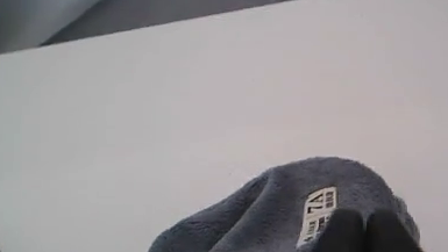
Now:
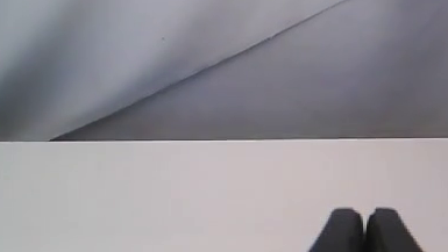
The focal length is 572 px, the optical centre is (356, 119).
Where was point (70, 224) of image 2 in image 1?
[81, 140]
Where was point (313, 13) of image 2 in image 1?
out of view
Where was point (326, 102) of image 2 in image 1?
out of view
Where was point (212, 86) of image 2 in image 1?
out of view
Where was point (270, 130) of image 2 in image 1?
out of view
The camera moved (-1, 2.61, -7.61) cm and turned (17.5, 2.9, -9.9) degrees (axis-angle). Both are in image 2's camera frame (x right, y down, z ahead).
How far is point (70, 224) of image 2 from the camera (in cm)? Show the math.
Same point in image 1: (81, 140)
Lens distortion: small
With the camera's turn undone = (81, 140) rotated by (-17.5, -2.9, 9.9) degrees = (15, 269)
Disparity in x = 15 - 70 = -55 px
Pixels from centre = 15 - 356 = -341 px
Depth = (focal length * move right - pixels from centre * move ahead) / disparity = (572 * (-1) - (-341) * (-7.61)) / (-55) = (-572 - 2595.01) / (-55) = -3167.01 / (-55) = 57.6 cm
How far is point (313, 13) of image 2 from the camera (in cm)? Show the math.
Same point in image 1: out of view, so can't triangulate
Depth by eye: about 91.3 cm
